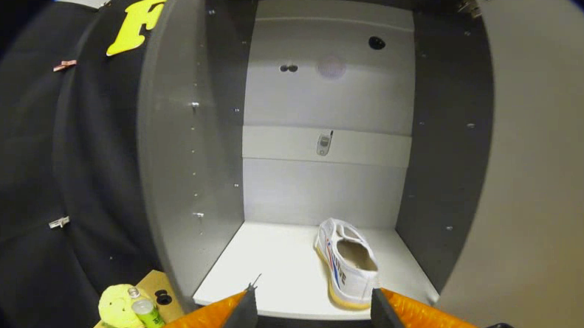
Operator: please estimate depth for the small green bottle seen at [148, 315]
Give it in centimeters. Just the number.
Robot: 35
Operator: How far does the white bottom shelf seen at [259, 264] sit from the grey shoe cabinet seen at [174, 161] (centimeters)? Just the number.
Robot: 22
Operator: What's the camera depth reading for the surface at [322, 285] (centimeters)? Just the number.
Robot: 28
Operator: camera to the grey shoe cabinet seen at [174, 161] distance pls
Give it in centimeters. Just the number.
Robot: 24
Operator: Please determine whether the surface at [393, 102] is closer to the camera than the white bottom shelf seen at [259, 264]. (yes/no)
Robot: No.
Operator: Which is closer: the surface at [522, 182], the surface at [272, 39]?
Robot: surface at [522, 182]
Operator: What is the depth value of the surface at [248, 138] (centimeters)? Just the number.
Robot: 48
